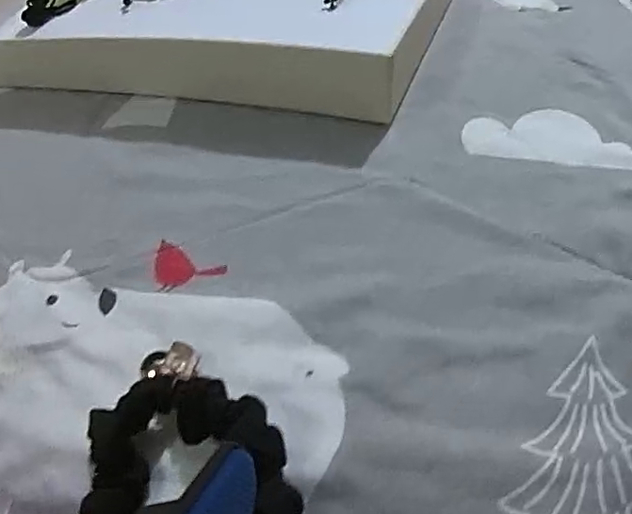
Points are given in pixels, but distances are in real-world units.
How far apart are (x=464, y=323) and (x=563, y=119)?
117 millimetres

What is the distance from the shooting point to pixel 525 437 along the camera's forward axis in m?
0.148

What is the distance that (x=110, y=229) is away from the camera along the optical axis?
0.220 meters

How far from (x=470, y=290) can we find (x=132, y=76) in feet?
0.633

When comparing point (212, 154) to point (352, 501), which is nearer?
point (352, 501)

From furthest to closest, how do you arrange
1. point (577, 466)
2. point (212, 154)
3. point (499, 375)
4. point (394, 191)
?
point (212, 154) > point (394, 191) > point (499, 375) > point (577, 466)

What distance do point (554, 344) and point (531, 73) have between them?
150 mm

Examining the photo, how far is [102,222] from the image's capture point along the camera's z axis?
0.223m

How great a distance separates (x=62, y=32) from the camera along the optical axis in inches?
13.50

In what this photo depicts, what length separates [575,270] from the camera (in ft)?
0.595

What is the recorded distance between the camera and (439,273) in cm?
18.8

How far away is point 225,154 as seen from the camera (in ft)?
0.785

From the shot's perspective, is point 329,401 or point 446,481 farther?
point 329,401

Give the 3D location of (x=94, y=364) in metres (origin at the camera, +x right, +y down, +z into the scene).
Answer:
(-0.075, 0.034, 0.182)

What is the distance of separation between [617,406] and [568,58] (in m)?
0.187

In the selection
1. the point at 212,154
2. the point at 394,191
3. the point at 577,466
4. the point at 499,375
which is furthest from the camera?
the point at 212,154

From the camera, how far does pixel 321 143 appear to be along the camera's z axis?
0.774ft

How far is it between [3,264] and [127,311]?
7.2cm

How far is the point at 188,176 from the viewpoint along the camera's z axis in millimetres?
233

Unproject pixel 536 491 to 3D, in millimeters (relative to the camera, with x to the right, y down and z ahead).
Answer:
(56, 63, 138)

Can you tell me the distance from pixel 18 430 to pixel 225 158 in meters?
0.133

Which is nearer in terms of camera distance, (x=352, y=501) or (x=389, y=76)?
(x=352, y=501)

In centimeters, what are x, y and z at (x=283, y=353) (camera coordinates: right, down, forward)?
(-1.0, 2.9, 17.6)
